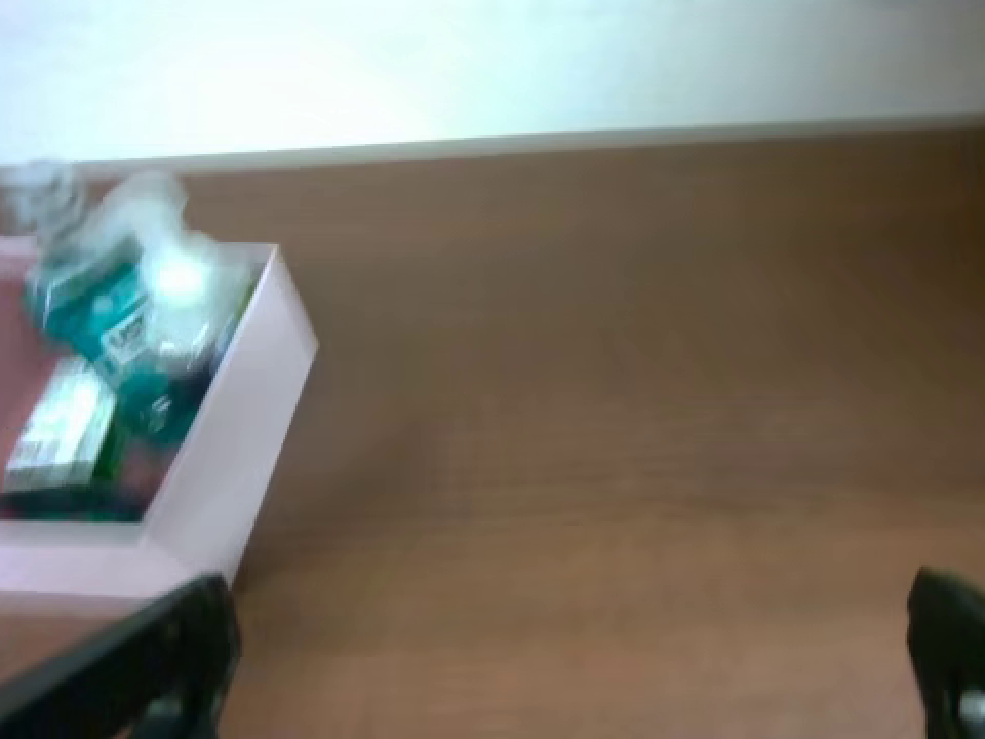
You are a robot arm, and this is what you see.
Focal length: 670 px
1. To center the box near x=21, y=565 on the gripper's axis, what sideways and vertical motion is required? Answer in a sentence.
The gripper should go 26.7 centimetres to the left and 15.4 centimetres down.
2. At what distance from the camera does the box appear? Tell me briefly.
The box sits 32.7 centimetres from the camera.
